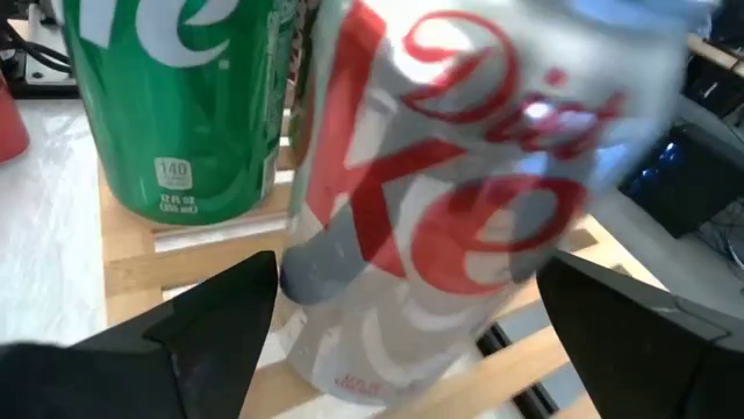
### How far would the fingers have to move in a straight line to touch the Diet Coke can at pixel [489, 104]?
The Diet Coke can at pixel [489, 104] is 6 centimetres away.

